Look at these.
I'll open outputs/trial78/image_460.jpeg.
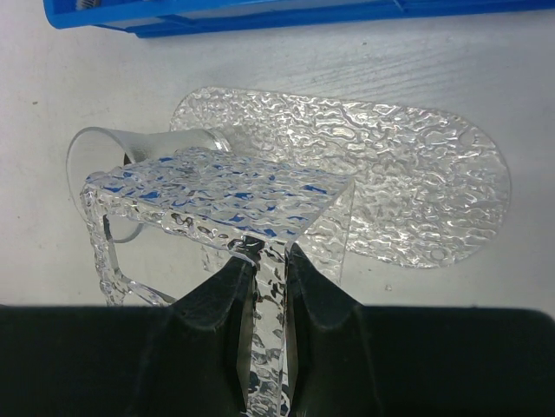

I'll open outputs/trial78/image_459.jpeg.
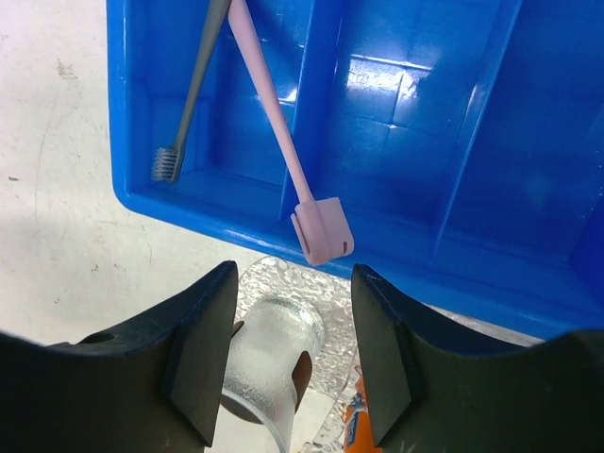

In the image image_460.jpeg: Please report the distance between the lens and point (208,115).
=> From where the picture was taken, point (208,115) is about 31.5 cm away.
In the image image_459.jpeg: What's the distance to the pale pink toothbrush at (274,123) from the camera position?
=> The pale pink toothbrush at (274,123) lies at roughly 18.6 cm from the camera.
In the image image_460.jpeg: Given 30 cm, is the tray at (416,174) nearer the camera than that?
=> Yes.
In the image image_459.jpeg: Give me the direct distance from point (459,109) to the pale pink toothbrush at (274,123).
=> Straight-line distance, point (459,109) to the pale pink toothbrush at (274,123): 10.7 cm.
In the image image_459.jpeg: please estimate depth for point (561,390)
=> The picture puts point (561,390) at a depth of 3.6 cm.
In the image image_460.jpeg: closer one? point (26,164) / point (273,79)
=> Between point (26,164) and point (273,79), the lens is nearest to point (273,79).
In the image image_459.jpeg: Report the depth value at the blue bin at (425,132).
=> The blue bin at (425,132) appears at a camera distance of 21.9 cm.
